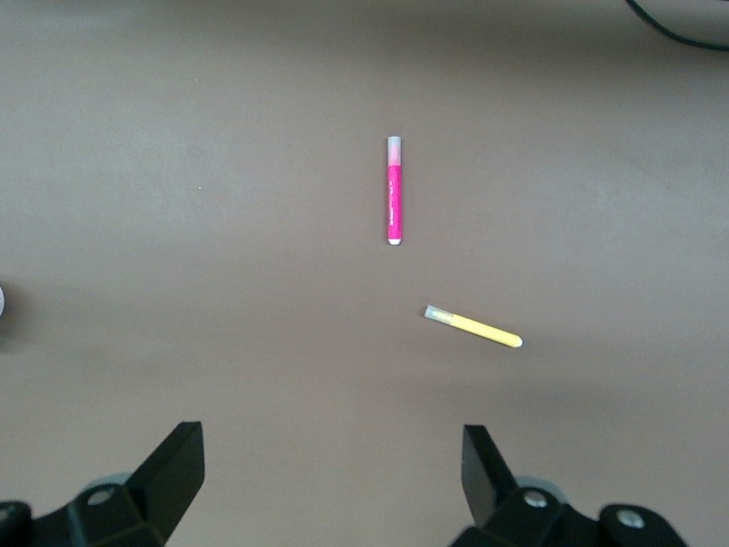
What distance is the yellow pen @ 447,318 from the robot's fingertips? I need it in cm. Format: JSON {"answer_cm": 41.7}
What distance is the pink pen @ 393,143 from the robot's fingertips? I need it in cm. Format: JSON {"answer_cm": 44.4}
